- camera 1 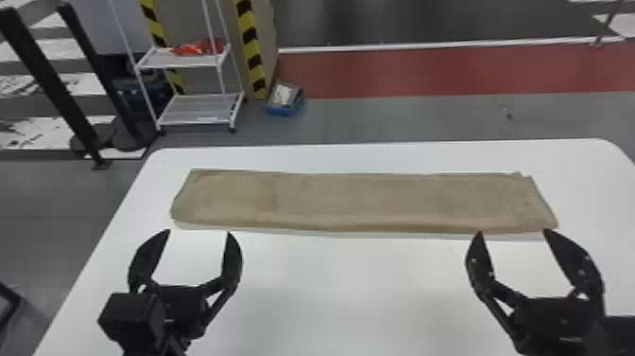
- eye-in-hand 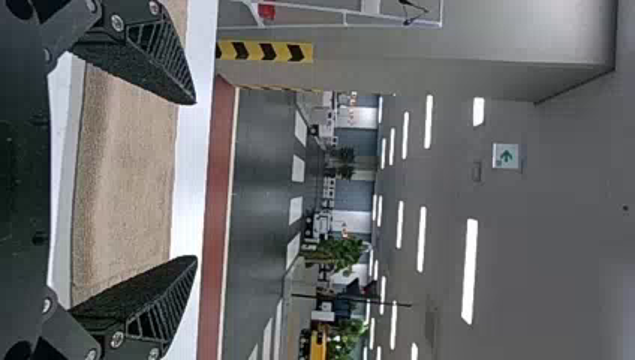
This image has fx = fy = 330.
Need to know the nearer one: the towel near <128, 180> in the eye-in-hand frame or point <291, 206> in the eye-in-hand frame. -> towel near <128, 180> in the eye-in-hand frame
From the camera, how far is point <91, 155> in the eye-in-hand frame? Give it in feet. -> 1.0
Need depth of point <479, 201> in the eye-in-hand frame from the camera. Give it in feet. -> 12.7
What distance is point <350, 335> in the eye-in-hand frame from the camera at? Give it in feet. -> 34.6
